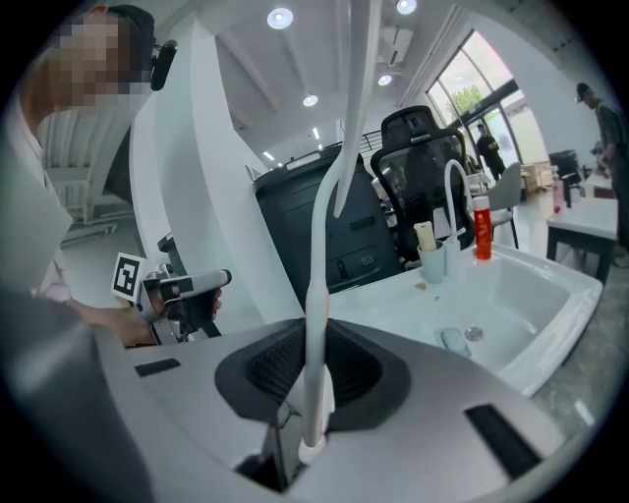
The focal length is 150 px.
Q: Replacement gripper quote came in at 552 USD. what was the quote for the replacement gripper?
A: 552 USD
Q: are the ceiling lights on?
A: Yes, they're on.
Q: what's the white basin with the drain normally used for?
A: It's normally used for washing things, like hands or dishes, with the water draining away.
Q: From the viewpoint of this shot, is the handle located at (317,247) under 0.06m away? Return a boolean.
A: False
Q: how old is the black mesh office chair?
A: Can't tell the chair's age from a photo.
